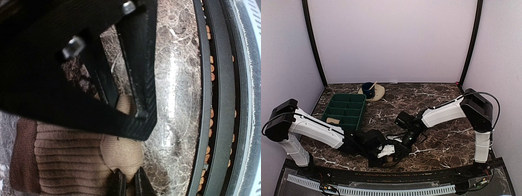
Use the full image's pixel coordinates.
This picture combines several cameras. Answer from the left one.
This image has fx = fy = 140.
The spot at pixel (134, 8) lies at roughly 3.8 centimeters from the camera.
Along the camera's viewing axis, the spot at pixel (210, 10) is 11.8 centimeters out.
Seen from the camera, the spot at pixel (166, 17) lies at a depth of 11.7 centimeters.
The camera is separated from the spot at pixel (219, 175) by 9.8 centimeters.
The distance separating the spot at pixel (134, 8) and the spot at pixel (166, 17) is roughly 10.0 centimeters.
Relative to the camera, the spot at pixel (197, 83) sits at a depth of 10.9 centimeters.
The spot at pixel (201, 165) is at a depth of 10.0 centimeters.
